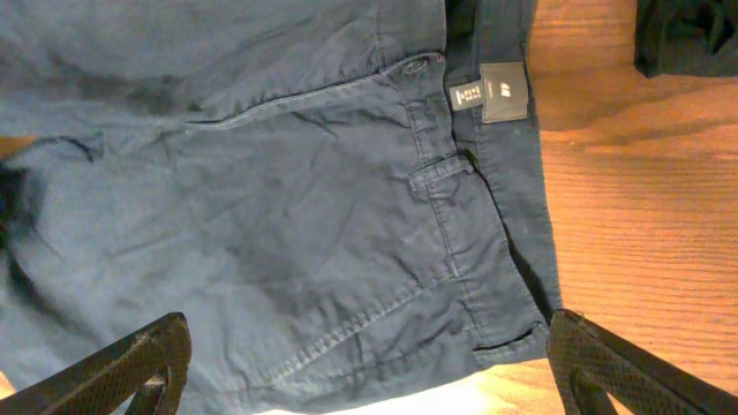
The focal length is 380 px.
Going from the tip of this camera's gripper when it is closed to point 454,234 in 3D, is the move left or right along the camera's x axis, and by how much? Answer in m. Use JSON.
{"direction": "right", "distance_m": 0.062}

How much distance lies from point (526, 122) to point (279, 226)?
193mm

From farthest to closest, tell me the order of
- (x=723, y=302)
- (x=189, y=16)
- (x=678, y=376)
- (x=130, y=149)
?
(x=130, y=149) → (x=189, y=16) → (x=723, y=302) → (x=678, y=376)

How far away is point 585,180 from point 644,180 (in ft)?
0.12

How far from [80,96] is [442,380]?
37.2 cm

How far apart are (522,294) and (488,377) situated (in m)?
0.07

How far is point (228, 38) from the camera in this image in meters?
0.29

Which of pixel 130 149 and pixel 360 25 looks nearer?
pixel 360 25

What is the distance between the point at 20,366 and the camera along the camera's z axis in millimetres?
332

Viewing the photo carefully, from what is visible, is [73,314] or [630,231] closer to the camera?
[630,231]

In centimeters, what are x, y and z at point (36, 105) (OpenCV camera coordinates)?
(-28.0, -8.6, 31.5)

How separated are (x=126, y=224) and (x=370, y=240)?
0.21 metres

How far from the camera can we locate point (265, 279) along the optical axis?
0.960ft

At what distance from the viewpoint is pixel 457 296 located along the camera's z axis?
26.0cm

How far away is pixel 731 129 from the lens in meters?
0.23

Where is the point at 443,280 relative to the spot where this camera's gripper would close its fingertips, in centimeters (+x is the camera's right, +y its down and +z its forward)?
(5.5, 1.7, 16.7)

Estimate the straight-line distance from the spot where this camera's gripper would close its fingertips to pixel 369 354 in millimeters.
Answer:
195

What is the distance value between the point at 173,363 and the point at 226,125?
240 millimetres

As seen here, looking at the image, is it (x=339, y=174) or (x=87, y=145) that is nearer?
(x=339, y=174)

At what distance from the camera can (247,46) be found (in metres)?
0.29

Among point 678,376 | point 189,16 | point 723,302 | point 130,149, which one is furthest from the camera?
point 130,149

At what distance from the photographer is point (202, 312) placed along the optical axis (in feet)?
0.99

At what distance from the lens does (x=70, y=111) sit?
12.44 inches

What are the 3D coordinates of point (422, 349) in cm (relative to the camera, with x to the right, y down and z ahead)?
(4.1, 10.3, 26.8)

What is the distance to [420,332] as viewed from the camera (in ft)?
0.88

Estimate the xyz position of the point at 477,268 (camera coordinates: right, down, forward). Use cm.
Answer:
(7.7, 4.2, 25.6)

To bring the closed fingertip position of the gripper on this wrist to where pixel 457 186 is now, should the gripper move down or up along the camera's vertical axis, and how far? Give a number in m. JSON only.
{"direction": "up", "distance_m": 0.049}
